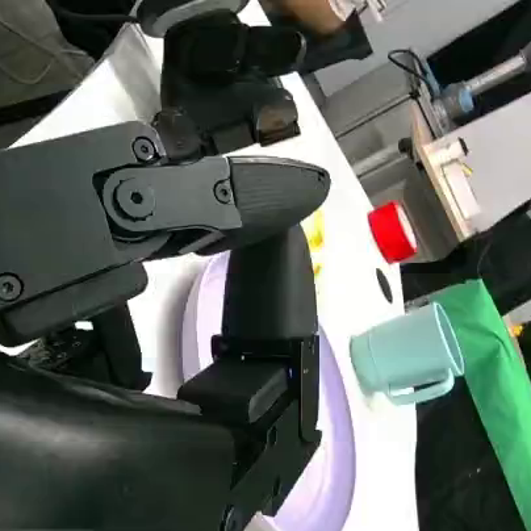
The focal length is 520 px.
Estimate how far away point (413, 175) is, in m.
1.891
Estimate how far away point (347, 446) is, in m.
0.391
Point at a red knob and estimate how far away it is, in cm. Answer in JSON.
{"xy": [393, 229], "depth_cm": 78.7}
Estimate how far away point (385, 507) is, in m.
0.479
